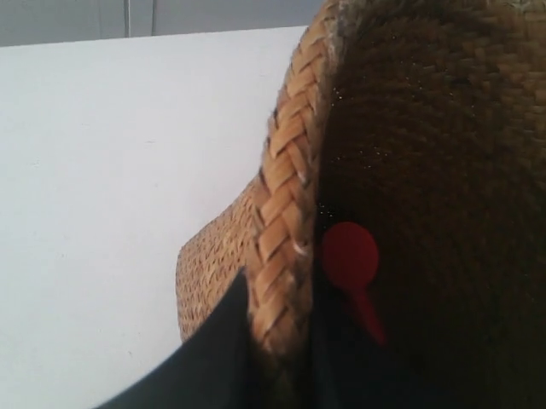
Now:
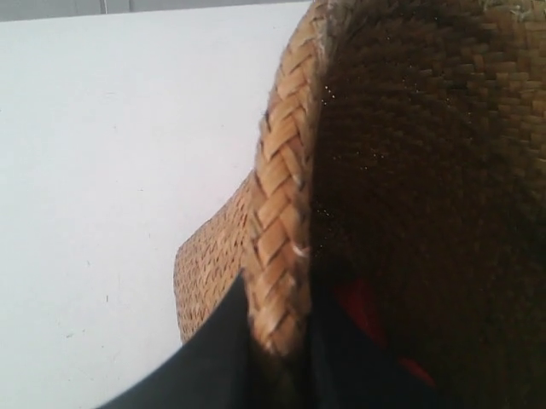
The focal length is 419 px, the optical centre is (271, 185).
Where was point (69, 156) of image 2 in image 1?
[101, 217]
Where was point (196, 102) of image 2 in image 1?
[234, 145]
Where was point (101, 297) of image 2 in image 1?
hidden
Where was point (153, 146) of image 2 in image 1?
[189, 204]
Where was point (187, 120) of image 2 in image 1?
[224, 169]
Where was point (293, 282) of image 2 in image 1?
moved
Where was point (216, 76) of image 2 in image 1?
[255, 110]
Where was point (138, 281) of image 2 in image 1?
hidden
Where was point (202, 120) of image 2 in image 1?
[240, 169]
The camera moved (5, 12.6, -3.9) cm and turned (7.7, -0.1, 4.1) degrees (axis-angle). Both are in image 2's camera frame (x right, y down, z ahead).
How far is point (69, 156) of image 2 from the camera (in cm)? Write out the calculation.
Same point in image 1: (101, 217)
Lens distortion: small
With the camera's turn undone = (101, 217) rotated by (-7.7, 0.1, -4.1) degrees = (103, 287)
Shift in y = 287 - 156 = 131 px
Pixels from centre = 287 - 185 = 102 px
Depth = (focal length * move down - pixels from centre * move ahead) / shift = (419 * 12.6 - 102 * (-3.9)) / 131 = (5279.4 - (-397.8)) / 131 = 5677.2 / 131 = 43.3 cm
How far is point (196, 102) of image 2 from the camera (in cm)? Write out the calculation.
Same point in image 1: (234, 145)
Lens distortion: small
With the camera's turn undone = (234, 145) rotated by (-7.7, 0.1, -4.1) degrees = (234, 204)
Shift in y = 204 - 102 = 102 px
Pixels from centre = 204 - 185 = 19 px
Depth = (focal length * move down - pixels from centre * move ahead) / shift = (419 * 12.6 - 19 * (-3.9)) / 102 = (5279.4 - (-74.1)) / 102 = 5353.5 / 102 = 52.5 cm
